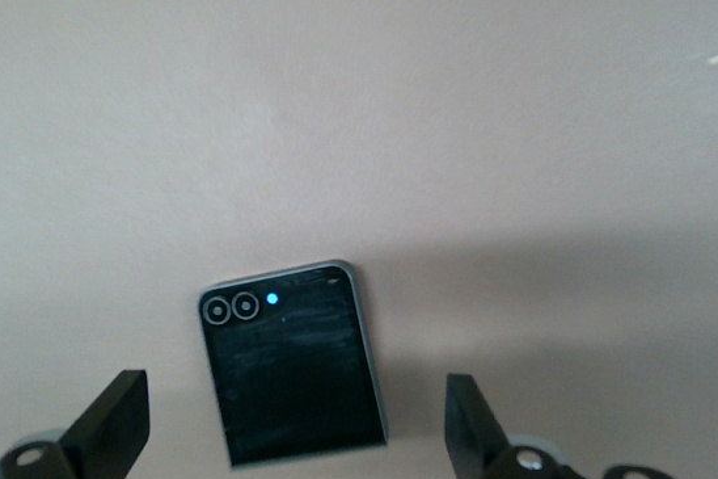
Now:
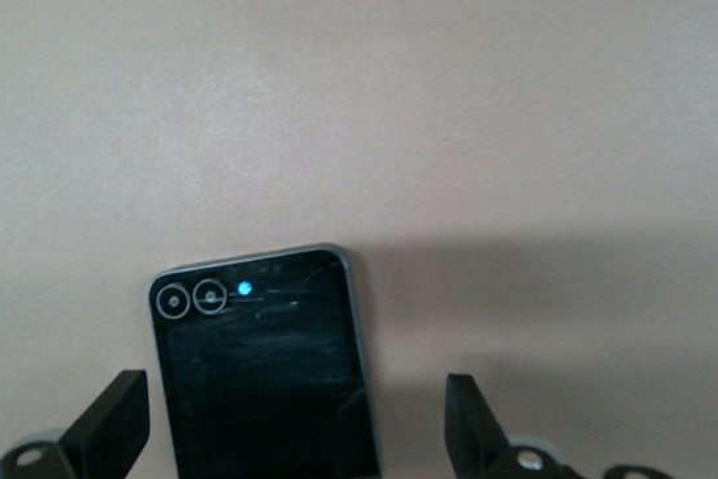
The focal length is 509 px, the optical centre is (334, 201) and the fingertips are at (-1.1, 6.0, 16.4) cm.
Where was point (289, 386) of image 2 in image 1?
[311, 372]
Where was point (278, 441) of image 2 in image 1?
[304, 416]
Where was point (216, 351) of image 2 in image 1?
[252, 348]
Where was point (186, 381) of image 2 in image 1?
[229, 373]
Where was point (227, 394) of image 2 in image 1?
[262, 381]
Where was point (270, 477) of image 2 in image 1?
[299, 444]
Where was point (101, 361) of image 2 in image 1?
[162, 360]
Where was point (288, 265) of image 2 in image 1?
[306, 279]
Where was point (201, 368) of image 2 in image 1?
[240, 362]
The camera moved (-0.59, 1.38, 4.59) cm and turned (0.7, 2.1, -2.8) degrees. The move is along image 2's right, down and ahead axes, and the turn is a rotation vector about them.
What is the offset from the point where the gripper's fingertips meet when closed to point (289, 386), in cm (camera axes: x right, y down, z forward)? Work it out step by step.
Match in image 1: (311, 372)
Lens distortion: small
Without the rotation = (311, 372) rotated by (-0.7, -2.1, 2.8) degrees = (284, 378)
Parallax in y = 378 - 386 = -8 px, too small to triangulate
Depth ~ 17.8 cm
Right of the camera = (x - centre x) * depth / focal length = (289 - 334) * 17.8 / 509 = -1.6 cm
Down from the camera = (y - centre y) * depth / focal length = (386 - 201) * 17.8 / 509 = 6.5 cm
From the fingertips = (right, down, depth) - fingertips = (-1.6, 6.5, 17.8) - (-1.1, 6.0, 16.4) = (-0.5, 0.5, 1.4) cm
Is that point where the fingertips would close? maybe
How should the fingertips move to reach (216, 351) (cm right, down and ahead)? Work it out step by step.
Match in image 1: (252, 348)
Lens distortion: small, but the point shifts too little to triangulate reliably
Depth ~ 17.9 cm
Right of the camera = (x - centre x) * depth / focal length = (216 - 334) * 17.9 / 509 = -4.1 cm
Down from the camera = (y - centre y) * depth / focal length = (351 - 201) * 17.9 / 509 = 5.3 cm
From the fingertips = (right, down, depth) - fingertips = (-4.1, 5.3, 17.9) - (-1.1, 6.0, 16.4) = (-3.0, -0.7, 1.5) cm
Is that point where the fingertips would close? no
